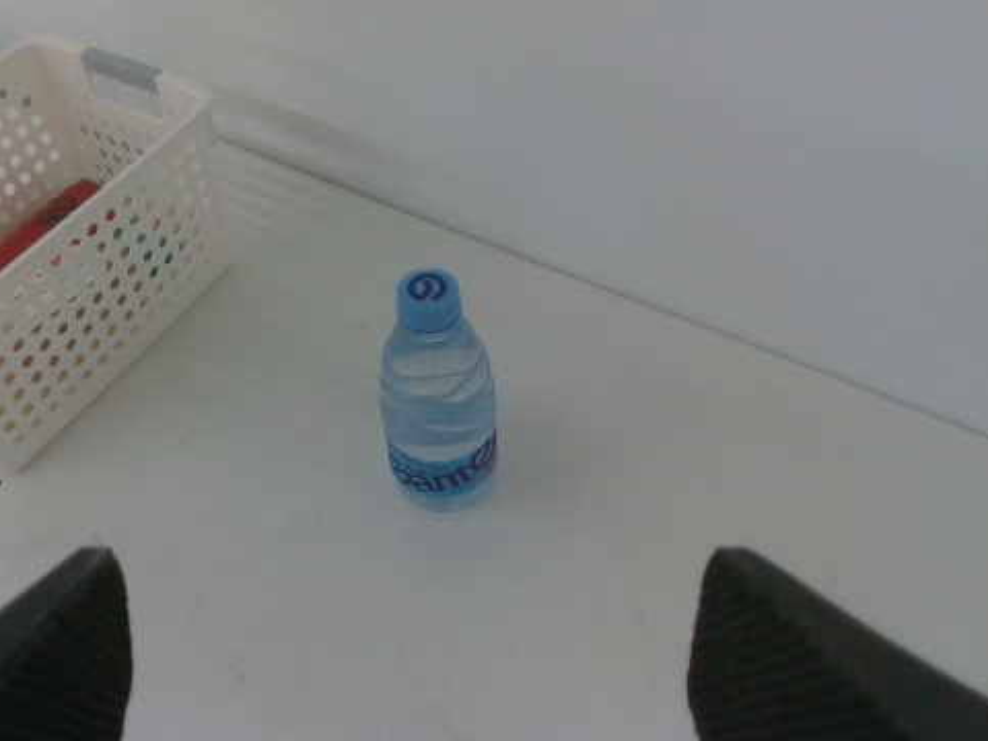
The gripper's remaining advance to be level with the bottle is three hundred thirty-eight millimetres.
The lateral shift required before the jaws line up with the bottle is thirty-two millimetres right.
